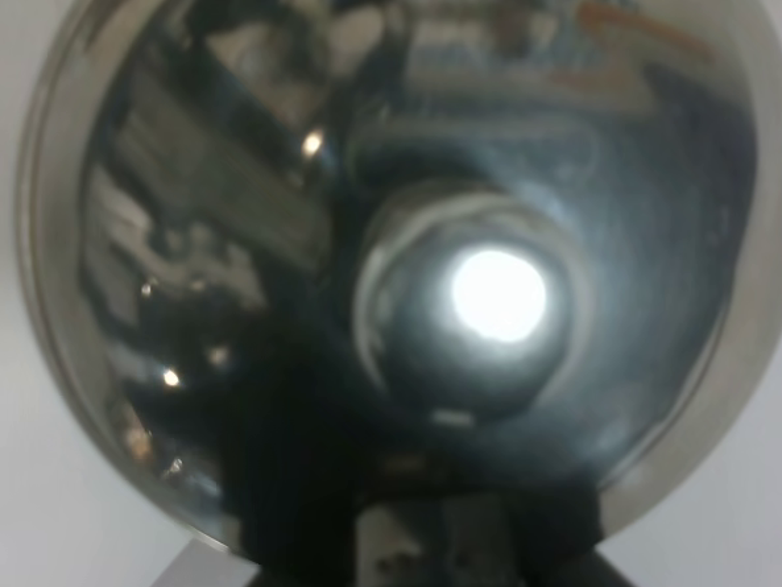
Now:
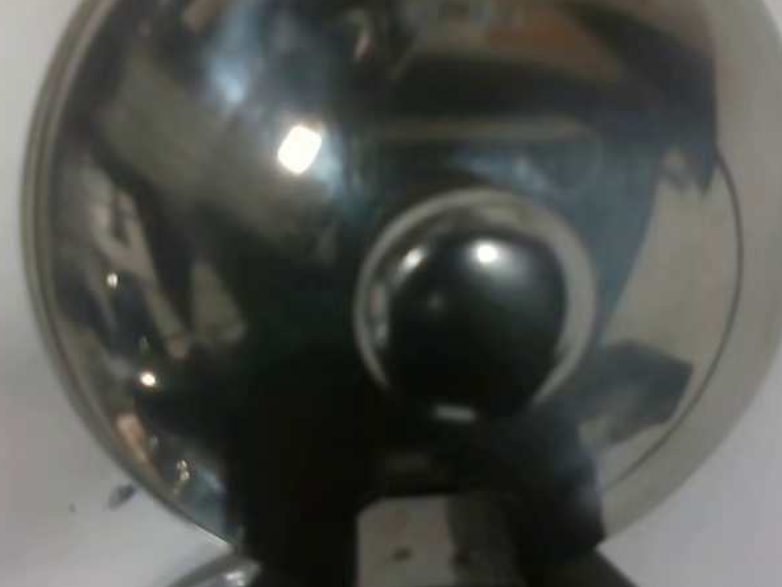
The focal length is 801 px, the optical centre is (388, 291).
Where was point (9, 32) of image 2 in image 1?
out of view
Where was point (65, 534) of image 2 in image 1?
out of view
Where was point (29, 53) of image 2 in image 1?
out of view
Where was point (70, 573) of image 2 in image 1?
out of view
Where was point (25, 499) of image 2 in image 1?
out of view
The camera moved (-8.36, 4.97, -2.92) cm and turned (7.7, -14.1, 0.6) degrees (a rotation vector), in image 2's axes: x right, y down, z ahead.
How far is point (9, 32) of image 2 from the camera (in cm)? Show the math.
Same point in image 1: out of view, so can't triangulate
Depth by eye ≈ 16.5 cm
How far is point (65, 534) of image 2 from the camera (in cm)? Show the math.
Same point in image 1: out of view, so can't triangulate
Depth by eye ≈ 25.5 cm
